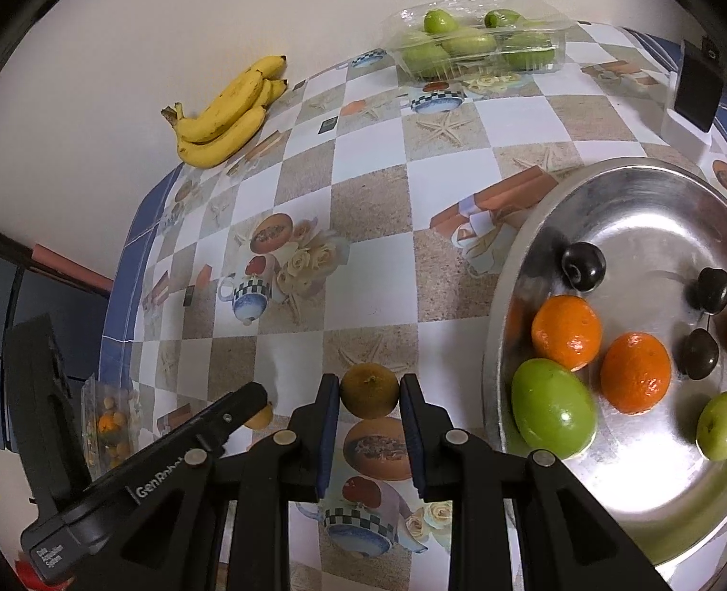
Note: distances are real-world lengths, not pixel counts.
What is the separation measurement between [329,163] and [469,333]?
191 mm

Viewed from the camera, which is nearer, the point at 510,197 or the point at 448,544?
the point at 448,544

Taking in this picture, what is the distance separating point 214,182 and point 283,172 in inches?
6.13

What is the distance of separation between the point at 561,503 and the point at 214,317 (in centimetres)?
29.4

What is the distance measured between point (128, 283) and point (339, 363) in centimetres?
52.6

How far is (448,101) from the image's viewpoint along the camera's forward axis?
210 mm

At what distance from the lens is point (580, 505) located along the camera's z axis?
1.65 inches

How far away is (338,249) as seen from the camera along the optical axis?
213 millimetres

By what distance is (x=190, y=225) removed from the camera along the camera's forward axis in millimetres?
348

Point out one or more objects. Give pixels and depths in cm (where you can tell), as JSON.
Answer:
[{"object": "small brownish-yellow round fruit", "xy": [370, 391], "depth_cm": 11.1}, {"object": "metal tray", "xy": [606, 185]}]

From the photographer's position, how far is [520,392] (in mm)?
104

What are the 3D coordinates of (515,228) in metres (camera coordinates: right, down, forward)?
(0.092, -0.042, 0.158)

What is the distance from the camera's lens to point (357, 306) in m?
0.19

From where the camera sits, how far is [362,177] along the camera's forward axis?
223 mm

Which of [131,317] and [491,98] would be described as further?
[131,317]

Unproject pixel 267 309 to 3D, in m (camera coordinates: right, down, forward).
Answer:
(-0.079, 0.011, 0.230)

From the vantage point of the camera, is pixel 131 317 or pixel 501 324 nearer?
pixel 501 324

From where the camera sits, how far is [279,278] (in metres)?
0.23
